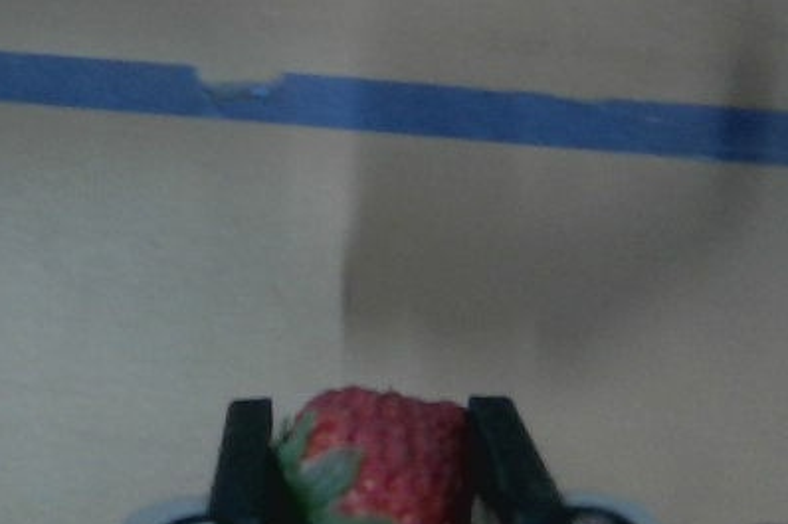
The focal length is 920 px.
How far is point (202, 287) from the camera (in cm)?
18.3
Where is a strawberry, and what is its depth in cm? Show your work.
Location: (373, 463)
Edge pixels: (288, 492), (470, 492)
Size in pixels = 470 - 288 = 182 px
True size ≈ 2.7 cm
Depth = focal length · true size / size in pixels = 920 · 2.7 / 182 = 13.6 cm
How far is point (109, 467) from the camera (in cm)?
19.3
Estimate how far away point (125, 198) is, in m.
0.180
